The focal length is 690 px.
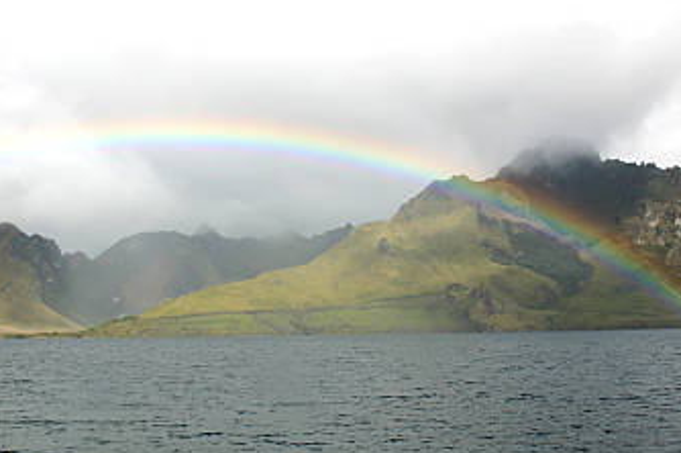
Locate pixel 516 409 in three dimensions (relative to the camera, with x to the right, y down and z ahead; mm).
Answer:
(17773, 18687, 70344)

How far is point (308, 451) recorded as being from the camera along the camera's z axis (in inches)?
1887

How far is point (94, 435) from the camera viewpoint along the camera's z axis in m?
54.9

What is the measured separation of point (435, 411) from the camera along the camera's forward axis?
6927 centimetres

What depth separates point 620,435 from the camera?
175 feet

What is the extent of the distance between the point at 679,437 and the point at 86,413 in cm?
5480

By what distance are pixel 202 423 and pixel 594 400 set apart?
4322 cm

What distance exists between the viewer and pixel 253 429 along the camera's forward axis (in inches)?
2307

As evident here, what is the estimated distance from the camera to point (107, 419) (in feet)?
215

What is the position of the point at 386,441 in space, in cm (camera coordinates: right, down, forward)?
(338, 1631, 5169)

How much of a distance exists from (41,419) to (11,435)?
35.5 ft

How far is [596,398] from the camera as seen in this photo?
79.0 m

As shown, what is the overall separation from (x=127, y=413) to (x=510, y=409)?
39.4 m

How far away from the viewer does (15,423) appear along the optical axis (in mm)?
62119

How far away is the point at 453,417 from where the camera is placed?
6439cm

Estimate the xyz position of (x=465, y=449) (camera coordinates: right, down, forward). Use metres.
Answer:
(8.67, 15.68, 48.12)

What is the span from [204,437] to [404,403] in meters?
29.8
